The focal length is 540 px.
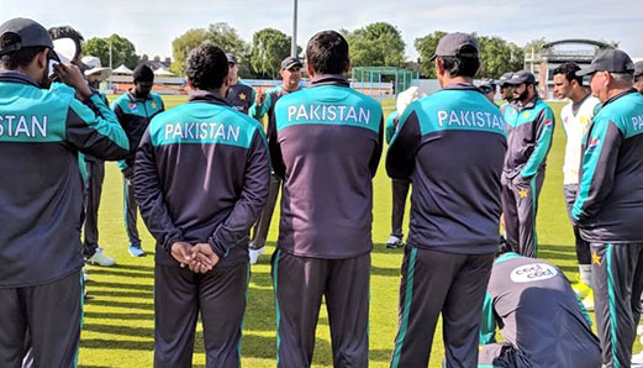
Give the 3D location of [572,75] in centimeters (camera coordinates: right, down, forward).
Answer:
(267, -116, 585)

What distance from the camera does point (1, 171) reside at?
2.53 meters

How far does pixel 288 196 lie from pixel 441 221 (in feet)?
2.92

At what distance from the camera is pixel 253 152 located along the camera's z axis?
9.78 ft

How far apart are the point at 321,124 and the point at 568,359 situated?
212 centimetres

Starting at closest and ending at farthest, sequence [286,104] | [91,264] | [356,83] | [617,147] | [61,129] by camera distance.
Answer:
[61,129]
[286,104]
[617,147]
[91,264]
[356,83]

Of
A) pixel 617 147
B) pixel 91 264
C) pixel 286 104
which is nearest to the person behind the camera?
pixel 286 104

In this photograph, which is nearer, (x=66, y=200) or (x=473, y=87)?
(x=66, y=200)

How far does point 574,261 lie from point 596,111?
378cm

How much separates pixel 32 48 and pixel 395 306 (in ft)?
13.1

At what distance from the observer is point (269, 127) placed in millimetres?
3248

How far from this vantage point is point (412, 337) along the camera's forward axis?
3.25 metres

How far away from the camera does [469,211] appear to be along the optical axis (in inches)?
124

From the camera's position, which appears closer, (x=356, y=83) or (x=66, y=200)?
(x=66, y=200)

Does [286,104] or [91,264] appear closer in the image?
[286,104]

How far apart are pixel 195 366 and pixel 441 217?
7.55ft

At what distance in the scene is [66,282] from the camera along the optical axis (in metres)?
2.71

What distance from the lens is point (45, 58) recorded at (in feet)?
8.88

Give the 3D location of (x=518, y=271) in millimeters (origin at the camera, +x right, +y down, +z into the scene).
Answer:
(1367, 602, 3829)

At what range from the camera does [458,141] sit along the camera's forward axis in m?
3.10

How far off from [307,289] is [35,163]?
60.8 inches

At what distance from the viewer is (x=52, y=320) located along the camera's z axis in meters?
2.69

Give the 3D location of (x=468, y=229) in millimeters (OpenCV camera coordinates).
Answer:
(840, 257, 3148)
